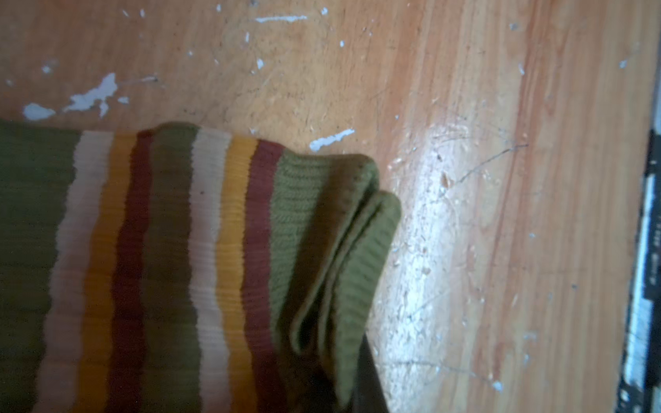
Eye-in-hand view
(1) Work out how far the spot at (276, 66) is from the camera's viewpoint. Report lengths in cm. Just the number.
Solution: 10.6
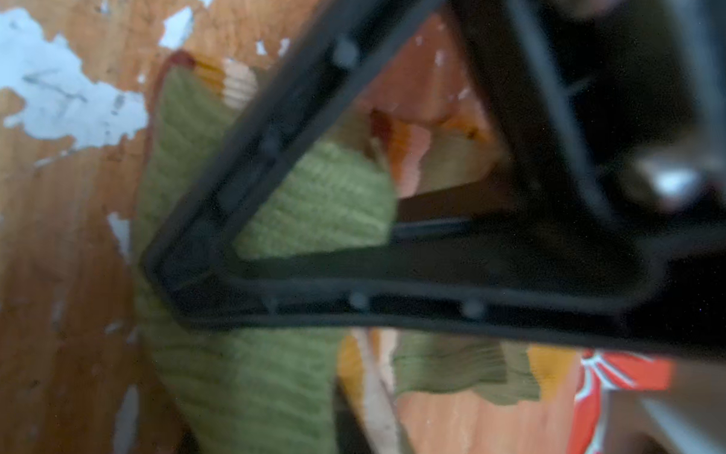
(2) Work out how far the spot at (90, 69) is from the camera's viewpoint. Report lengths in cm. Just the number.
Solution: 5.9
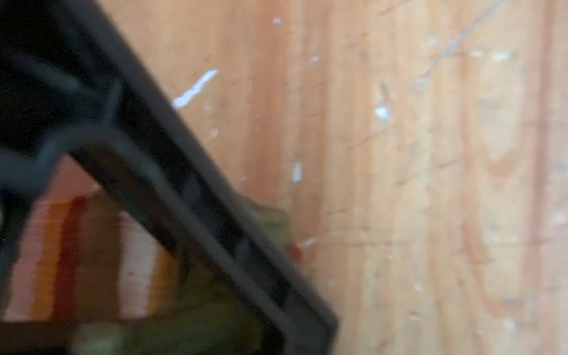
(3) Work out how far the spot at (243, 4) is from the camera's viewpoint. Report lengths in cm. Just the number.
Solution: 11.6
